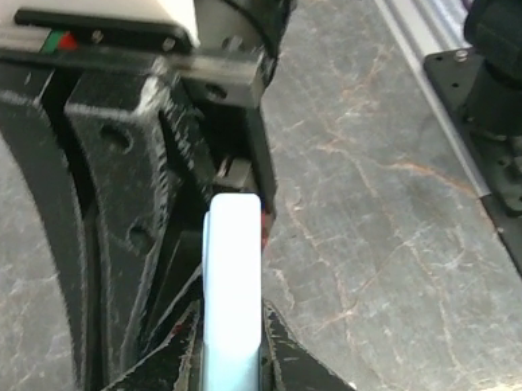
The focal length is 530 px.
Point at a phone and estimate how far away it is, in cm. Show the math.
Location: (233, 261)
Opposite edges: (203, 358), (260, 358)
Apparent span = 260 - 203 = 57 px
Real span ≈ 1.1 cm
Depth = focal length × real span / apparent span = 530 × 1.1 / 57 = 10.2 cm
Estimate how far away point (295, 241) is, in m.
0.432
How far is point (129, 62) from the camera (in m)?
0.122
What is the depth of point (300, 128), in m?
0.498
